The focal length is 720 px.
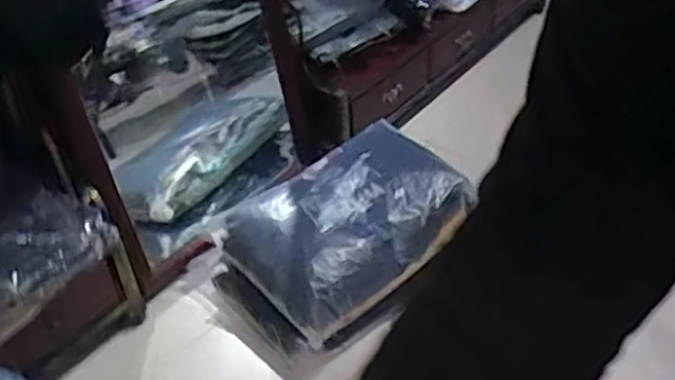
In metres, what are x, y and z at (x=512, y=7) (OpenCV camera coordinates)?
(0.535, -0.557, 2.215)

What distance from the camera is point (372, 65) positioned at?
1845 mm

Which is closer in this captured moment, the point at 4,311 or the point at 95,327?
the point at 4,311

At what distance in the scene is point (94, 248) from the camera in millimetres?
1328

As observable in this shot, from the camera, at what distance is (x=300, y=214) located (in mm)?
1516

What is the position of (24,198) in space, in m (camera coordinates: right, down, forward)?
(-0.633, 0.018, 1.463)

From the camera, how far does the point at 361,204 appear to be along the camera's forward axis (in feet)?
4.996

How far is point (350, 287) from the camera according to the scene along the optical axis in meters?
1.439

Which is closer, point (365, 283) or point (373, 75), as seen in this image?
point (365, 283)

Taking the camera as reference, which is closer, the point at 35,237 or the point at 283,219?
the point at 35,237

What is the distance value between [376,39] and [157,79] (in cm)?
111.9

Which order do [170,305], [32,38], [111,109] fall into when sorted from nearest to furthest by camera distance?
[32,38], [170,305], [111,109]

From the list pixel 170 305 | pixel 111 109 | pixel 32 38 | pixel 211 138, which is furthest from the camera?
pixel 111 109

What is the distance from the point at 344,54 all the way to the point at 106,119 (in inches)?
45.78

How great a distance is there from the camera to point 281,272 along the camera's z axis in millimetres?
1414

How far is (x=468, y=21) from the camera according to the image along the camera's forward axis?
2066 millimetres

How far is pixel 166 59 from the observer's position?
2679 mm

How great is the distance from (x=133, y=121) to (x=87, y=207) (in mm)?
1444

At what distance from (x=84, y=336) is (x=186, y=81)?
154.7cm

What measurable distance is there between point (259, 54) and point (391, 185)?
144.6 centimetres

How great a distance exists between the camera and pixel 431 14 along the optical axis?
196.9 centimetres

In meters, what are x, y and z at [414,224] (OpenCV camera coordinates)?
(0.162, 0.072, 1.511)

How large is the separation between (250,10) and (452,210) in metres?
1.544
